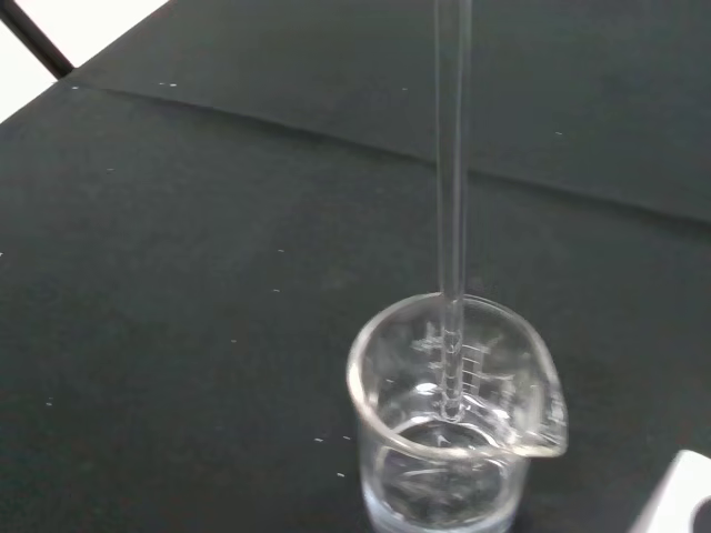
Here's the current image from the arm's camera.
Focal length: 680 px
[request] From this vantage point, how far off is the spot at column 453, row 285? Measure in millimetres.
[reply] 377 millimetres
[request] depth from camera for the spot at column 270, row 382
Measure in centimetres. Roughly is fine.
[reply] 34 centimetres
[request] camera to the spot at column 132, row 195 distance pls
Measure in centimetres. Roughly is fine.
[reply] 45 centimetres
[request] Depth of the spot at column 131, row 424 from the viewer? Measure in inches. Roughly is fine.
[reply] 13 inches
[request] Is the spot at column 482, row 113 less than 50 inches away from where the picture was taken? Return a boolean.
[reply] True
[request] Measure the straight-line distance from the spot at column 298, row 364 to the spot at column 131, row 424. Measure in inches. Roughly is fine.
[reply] 3 inches
